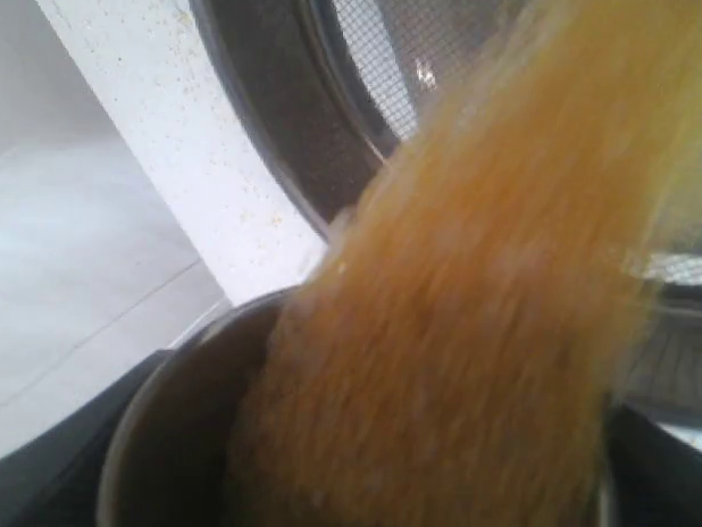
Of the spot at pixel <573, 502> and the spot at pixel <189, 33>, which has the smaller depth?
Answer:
spot at pixel <573, 502>
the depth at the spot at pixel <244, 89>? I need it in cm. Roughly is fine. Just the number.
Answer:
16
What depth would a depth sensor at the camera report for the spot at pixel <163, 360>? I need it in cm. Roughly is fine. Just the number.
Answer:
11
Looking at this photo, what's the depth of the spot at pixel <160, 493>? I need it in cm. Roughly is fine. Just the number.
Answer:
9
